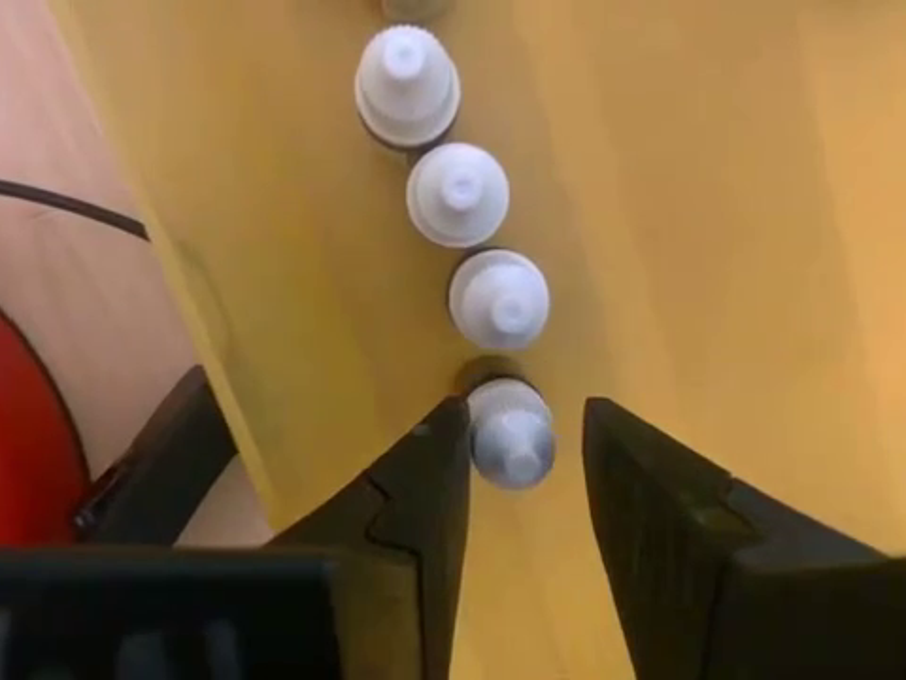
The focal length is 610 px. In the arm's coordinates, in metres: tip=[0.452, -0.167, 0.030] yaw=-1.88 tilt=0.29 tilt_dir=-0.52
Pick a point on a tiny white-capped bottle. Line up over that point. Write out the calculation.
Tiny white-capped bottle: at (457, 187)
Where the gripper would land: (520, 445)
Gap right in the image ≈ -0.012 m
Gap up in the image ≈ 0.043 m
Image right, in the arm's axes = (cos(yaw), sin(yaw)) = (cos(-1.88), sin(-1.88)) = (-0.304, -0.953)
Image up, in the arm's axes = (-sin(yaw), cos(yaw)) = (0.953, -0.304)
Move = gap right × image right + gap up × image up = -0.012 × (-0.304, -0.953) + 0.043 × (0.953, -0.304) = (0.045, -0.002) m
Target = tip + move = (0.452, -0.167) + (0.045, -0.002) = (0.497, -0.169) m
Distance to move = √(0.045² + (-0.002)²) = 0.045 m
Already lined up (within 0.02 m)? 0.045 ≥ 0.02, so no
